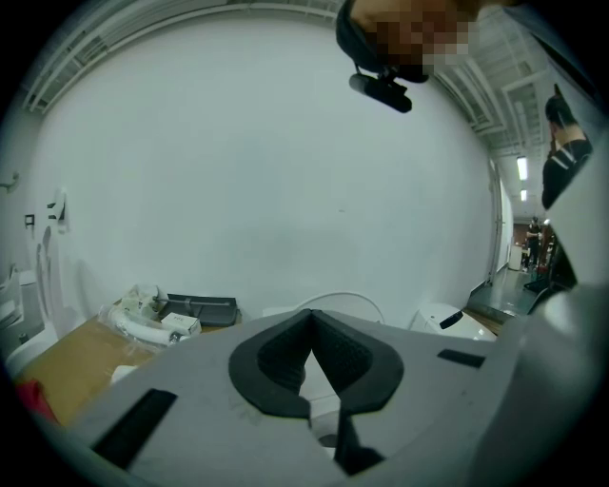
Q: I want the one farther from the camera, the lid near (334, 301) or the spot at pixel (211, 175).
(1) the spot at pixel (211, 175)
(2) the lid near (334, 301)
A: 1
Q: How far from the camera would you say the spot at pixel (220, 185) is?
(1) 42.2 cm
(2) 111.0 cm
(3) 68.4 cm
(4) 26.0 cm
A: 1
Q: How far from the camera would you say the spot at pixel (265, 127) is?
(1) 77.3 cm
(2) 140.1 cm
(3) 42.6 cm
(4) 254.1 cm
A: 3
Q: Could you work out the distance between the spot at pixel (402, 251) and the lid near (334, 301)?
(1) 9.1 cm
(2) 50.3 cm
(3) 16.1 cm
(4) 28.4 cm
A: 2
Q: Give me the range from the camera to the spot at pixel (287, 220).
(1) 25.9 cm
(2) 91.8 cm
(3) 172.9 cm
(4) 48.8 cm
A: 4
Q: Estimate the distance from the camera to the spot at pixel (382, 126).
(1) 160.4 cm
(2) 52.1 cm
(3) 91.4 cm
(4) 281.6 cm
A: 2
Q: how far away is the spot at pixel (402, 251) from the camera in this shot
(1) 61.5 cm
(2) 34.5 cm
A: 1
